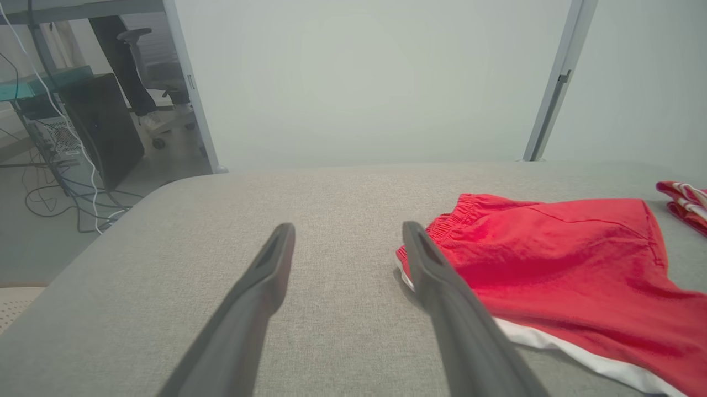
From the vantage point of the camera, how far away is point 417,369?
210 millimetres

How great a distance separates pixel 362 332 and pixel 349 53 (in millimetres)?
663

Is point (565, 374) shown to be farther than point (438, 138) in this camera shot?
No

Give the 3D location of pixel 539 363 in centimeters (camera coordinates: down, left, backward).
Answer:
(12.5, -14.9, -21.0)

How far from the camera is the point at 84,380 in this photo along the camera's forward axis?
0.206 metres

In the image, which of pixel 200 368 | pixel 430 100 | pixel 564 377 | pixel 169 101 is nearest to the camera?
pixel 200 368

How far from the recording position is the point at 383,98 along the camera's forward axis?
73.4cm

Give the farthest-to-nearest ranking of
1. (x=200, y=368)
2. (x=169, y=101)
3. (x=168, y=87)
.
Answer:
(x=169, y=101) → (x=168, y=87) → (x=200, y=368)

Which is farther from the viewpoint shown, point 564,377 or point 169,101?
point 169,101

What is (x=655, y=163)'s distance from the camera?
2.841 feet

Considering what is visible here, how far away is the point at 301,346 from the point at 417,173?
345 millimetres

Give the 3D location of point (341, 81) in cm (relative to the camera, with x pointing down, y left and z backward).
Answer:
(-33.7, 3.1, -70.7)

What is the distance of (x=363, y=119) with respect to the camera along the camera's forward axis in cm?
76.4

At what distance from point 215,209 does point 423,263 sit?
385 mm

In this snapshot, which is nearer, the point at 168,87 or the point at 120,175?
the point at 120,175

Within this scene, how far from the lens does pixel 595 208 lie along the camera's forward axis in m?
0.278

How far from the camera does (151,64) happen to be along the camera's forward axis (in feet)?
4.647

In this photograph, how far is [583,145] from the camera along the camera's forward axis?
827 millimetres

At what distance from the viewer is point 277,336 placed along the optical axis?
23.1 centimetres

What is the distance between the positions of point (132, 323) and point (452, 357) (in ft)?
0.990

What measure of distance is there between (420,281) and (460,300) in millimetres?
15

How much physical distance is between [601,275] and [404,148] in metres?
0.614

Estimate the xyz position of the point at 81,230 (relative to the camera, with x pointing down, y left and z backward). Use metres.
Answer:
(0.088, 1.099, -1.045)
